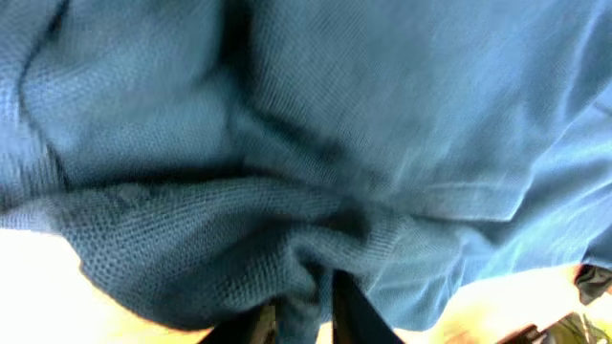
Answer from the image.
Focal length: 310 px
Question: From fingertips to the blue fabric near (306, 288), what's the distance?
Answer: 0.2 cm.

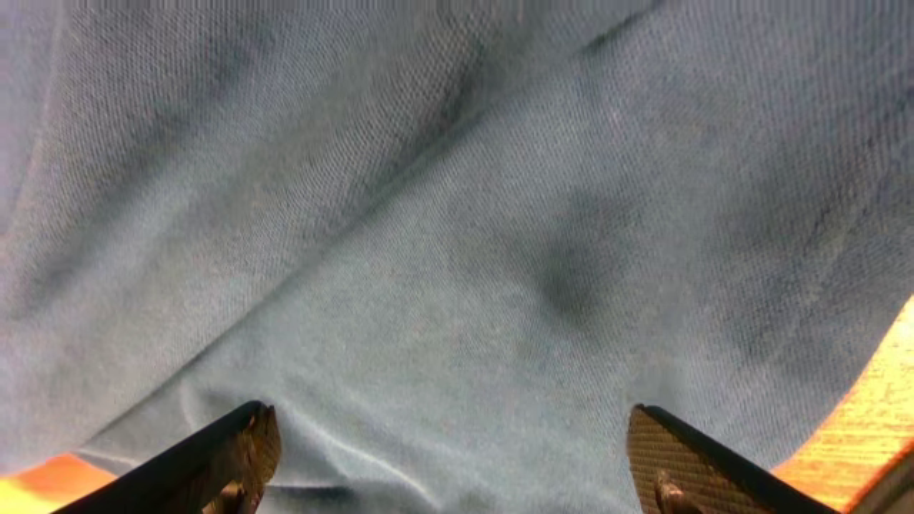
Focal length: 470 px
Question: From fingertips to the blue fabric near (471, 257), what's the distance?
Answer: 5.0 cm.

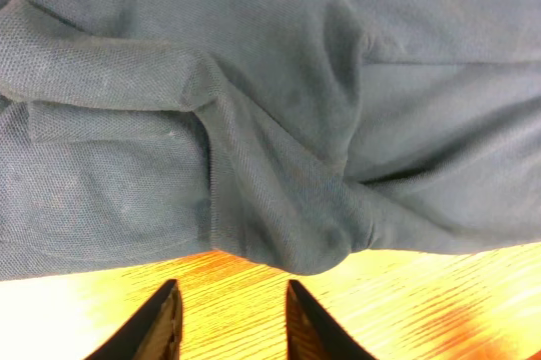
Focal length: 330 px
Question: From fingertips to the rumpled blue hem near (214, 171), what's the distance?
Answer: 8.5 cm.

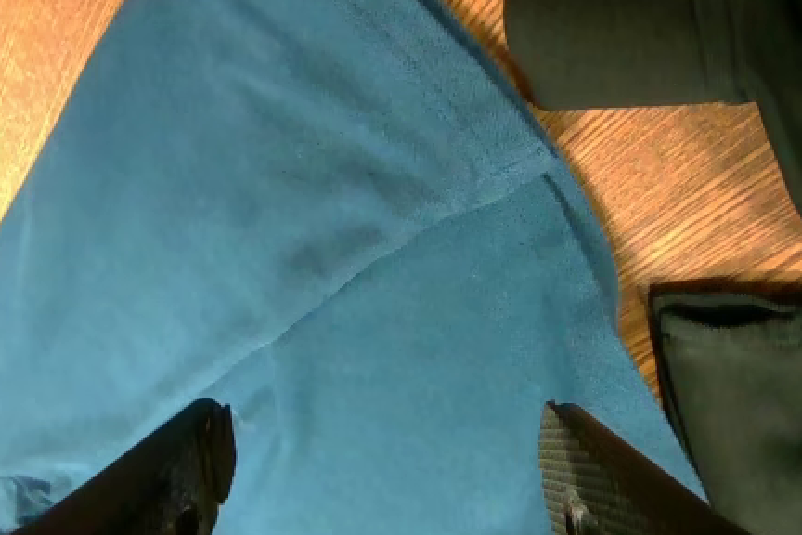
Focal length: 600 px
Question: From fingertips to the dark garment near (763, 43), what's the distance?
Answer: 15.0 cm.

